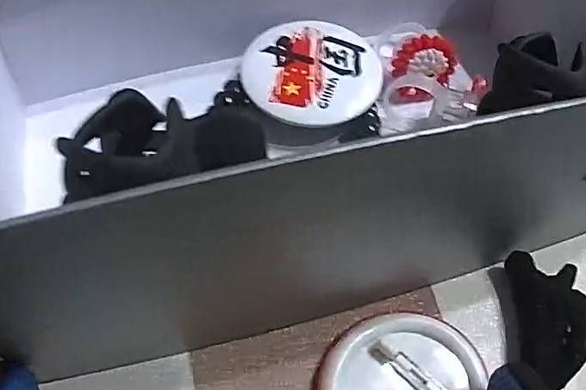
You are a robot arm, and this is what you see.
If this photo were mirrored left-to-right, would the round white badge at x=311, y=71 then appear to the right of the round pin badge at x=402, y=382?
yes
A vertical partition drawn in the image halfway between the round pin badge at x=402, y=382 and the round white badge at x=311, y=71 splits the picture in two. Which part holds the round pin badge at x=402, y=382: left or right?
right
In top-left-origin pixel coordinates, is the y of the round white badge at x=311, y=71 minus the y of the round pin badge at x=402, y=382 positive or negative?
negative
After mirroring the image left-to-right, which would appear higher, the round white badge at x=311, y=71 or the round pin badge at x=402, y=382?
the round white badge
